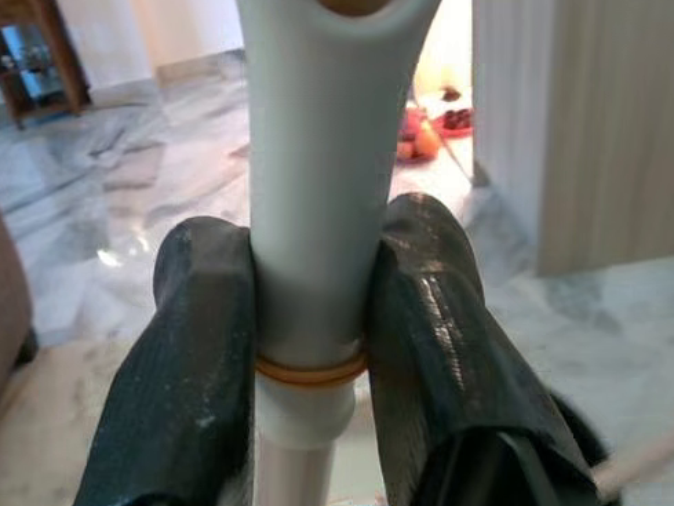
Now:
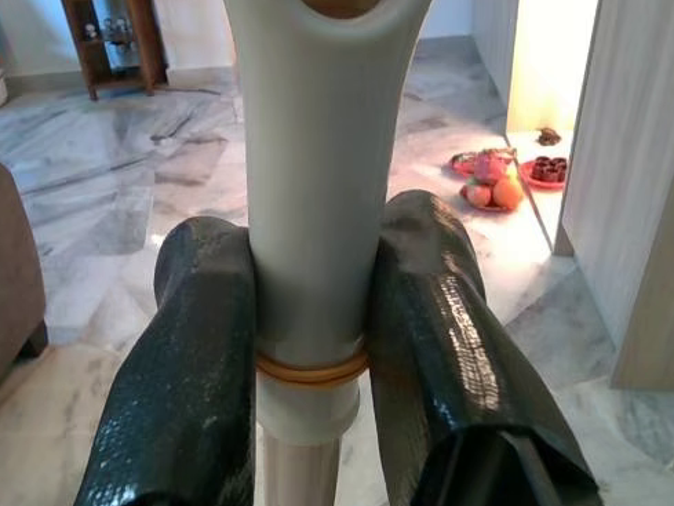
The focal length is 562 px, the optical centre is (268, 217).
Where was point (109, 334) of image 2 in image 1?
[97, 326]
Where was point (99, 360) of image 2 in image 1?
[94, 350]
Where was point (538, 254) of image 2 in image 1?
[461, 189]
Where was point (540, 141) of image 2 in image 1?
[445, 98]
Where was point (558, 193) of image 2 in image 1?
[468, 137]
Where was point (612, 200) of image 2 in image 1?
[511, 125]
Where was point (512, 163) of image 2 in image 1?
[425, 120]
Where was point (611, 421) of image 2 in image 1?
[541, 301]
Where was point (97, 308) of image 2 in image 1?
[79, 308]
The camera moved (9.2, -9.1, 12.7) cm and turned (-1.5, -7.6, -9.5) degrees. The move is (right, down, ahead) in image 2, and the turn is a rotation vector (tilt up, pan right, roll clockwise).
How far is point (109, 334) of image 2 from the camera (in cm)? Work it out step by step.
In image 1: (97, 326)
Lens distortion: small
Without the rotation = (97, 326) rotated by (1.5, 7.6, 9.5) degrees = (162, 285)
Shift in x = 162 - 109 = 53 px
Pixels from centre = 162 - 268 = -106 px
Depth = (focal length × move right - pixels from centre × move ahead) / shift = (562 × 9.2 - (-106) × 12.7) / 53 = (5170.4 - (-1346.2)) / 53 = 6516.6 / 53 = 123.0 cm
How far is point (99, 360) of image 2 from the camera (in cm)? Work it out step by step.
In image 1: (94, 350)
Lens distortion: small
Without the rotation = (94, 350) rotated by (1.5, 7.6, 9.5) degrees = (156, 307)
Shift in x = 156 - 99 = 57 px
Pixels from centre = 156 - 268 = -112 px
Depth = (focal length × move right - pixels from centre × move ahead) / shift = (562 × 9.2 - (-112) × 12.7) / 57 = (5170.4 - (-1422.4)) / 57 = 6592.8 / 57 = 115.7 cm
